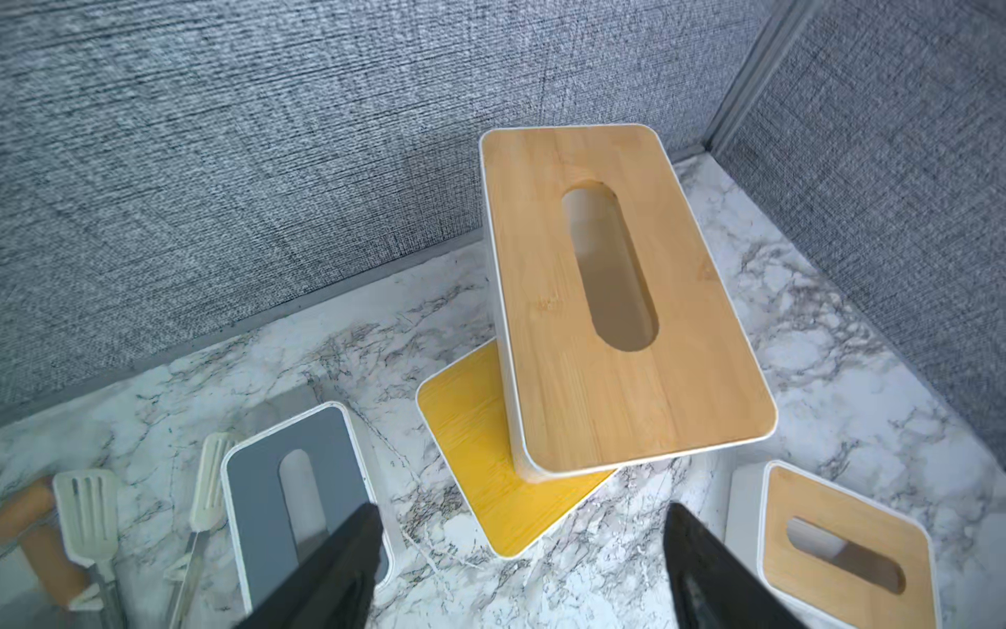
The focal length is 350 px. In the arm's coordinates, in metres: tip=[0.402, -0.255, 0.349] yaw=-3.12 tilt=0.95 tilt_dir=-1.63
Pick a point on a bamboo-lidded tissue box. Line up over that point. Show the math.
Bamboo-lidded tissue box: pixel (634, 381)
Spot straight below the gripper: (488, 516)
Error right in the image ~ 0.063 m
Error up in the image ~ 0.054 m
Image right, in the arm's axes = (cos(yaw), sin(yaw)) = (cos(-3.12), sin(-3.12)) = (-1.000, -0.022)
Image up, in the arm's axes = (-sin(yaw), cos(yaw)) = (0.022, -1.000)
Move = error right * image right + error up * image up = 0.063 * (-1.000, -0.022) + 0.054 * (0.022, -1.000) = (-0.062, -0.055) m
Target = tip + move = (0.402, -0.255) + (-0.062, -0.055) = (0.340, -0.310) m
Distance to move = sqrt((-0.062)**2 + (-0.055)**2) = 0.083 m
Lined up before the move (within 0.02 m)? 0.083 >= 0.02, so no
